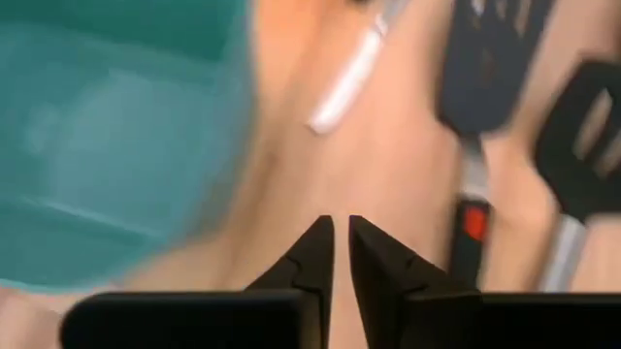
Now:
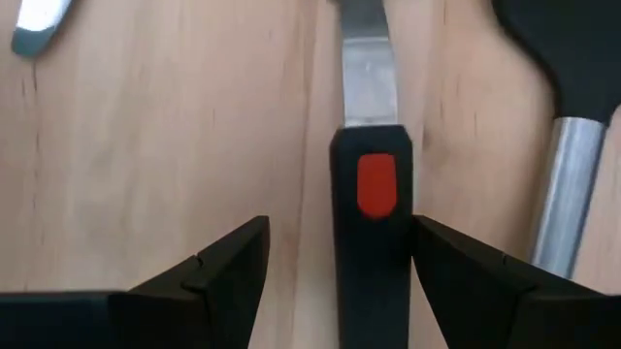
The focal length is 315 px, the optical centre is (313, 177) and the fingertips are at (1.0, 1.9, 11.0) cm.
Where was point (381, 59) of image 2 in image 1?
[480, 170]
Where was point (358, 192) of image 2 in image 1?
[466, 224]
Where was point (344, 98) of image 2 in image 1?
[462, 183]
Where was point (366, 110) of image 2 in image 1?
[473, 190]
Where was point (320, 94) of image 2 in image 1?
[444, 182]
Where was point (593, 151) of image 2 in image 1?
[577, 234]
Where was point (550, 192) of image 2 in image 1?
[554, 250]
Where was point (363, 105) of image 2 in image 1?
[472, 188]
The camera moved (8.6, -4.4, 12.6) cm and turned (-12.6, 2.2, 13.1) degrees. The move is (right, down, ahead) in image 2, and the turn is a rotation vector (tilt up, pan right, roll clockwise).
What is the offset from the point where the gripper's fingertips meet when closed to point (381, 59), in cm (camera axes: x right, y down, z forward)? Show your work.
In image 1: (480, 170)
Lens distortion: small
Corrected for the turn = (480, 170) rotated by (12.6, -2.2, -13.1) degrees = (458, 63)
Shift in x = 458 - 381 = 77 px
Pixels from centre = 458 - 313 = 145 px
Depth = (focal length × move right - pixels from centre × move ahead) / shift = (315 × 8.6 - 145 × 12.6) / 77 = (2709 - 1827) / 77 = 882 / 77 = 11.5 cm
Right of the camera = (x - centre x) × depth / focal length = (381 - 313) × 11.5 / 315 = 2.5 cm
Down from the camera = (y - centre y) × depth / focal length = (59 - 177) × 11.5 / 315 = -4.3 cm
From the fingertips = (right, down, depth) - fingertips = (2.5, -4.3, 11.5) - (1.0, 1.9, 11.0) = (1.5, -6.2, 0.5) cm
Between the fingers? no
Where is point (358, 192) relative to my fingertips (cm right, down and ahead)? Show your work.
In image 1: (466, 224)
Lens distortion: small
Corrected for the turn = (466, 224) rotated by (12.6, -2.2, -13.1) degrees = (451, 121)
Shift in x = 451 - 358 = 93 px
Pixels from centre = 451 - 313 = 138 px
Depth = (focal length × move right - pixels from centre × move ahead) / shift = (315 × 8.6 - 138 × 12.6) / 93 = (2709 - 1738.8) / 93 = 970.2 / 93 = 10.4 cm
Right of the camera = (x - centre x) × depth / focal length = (358 - 313) × 10.4 / 315 = 1.5 cm
Down from the camera = (y - centre y) × depth / focal length = (192 - 177) × 10.4 / 315 = 0.5 cm
From the fingertips = (right, down, depth) - fingertips = (1.5, 0.5, 10.4) - (1.0, 1.9, 11.0) = (0.5, -1.4, -0.6) cm
Between the fingers? maybe
